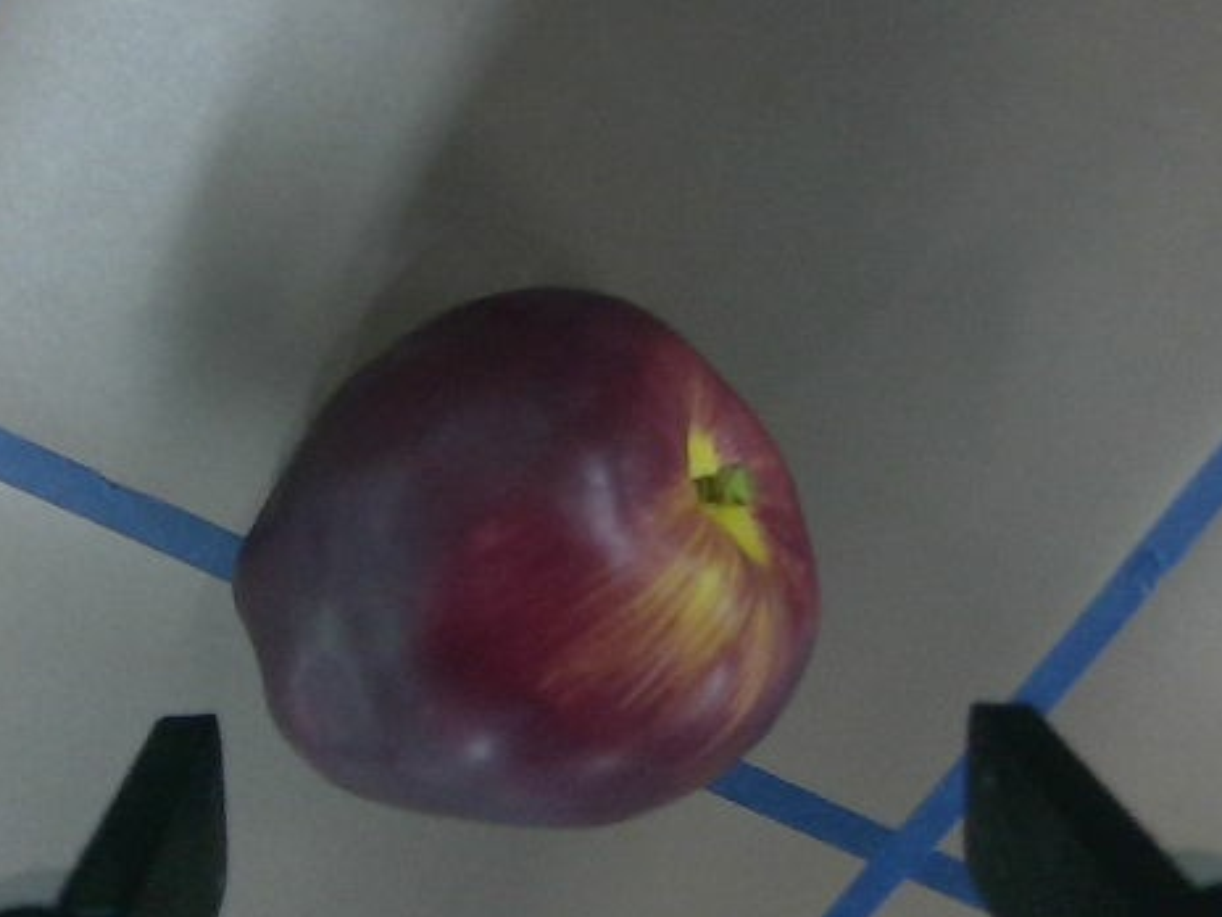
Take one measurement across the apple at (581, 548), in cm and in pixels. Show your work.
True span ~ 8.6 cm
Opposite edges: (255, 655), (791, 481)
Apparent span = sqrt((791 - 255)**2 + (655 - 481)**2) = 564 px
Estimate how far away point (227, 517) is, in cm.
22.5
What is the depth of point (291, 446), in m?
0.221
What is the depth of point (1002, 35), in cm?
20.2
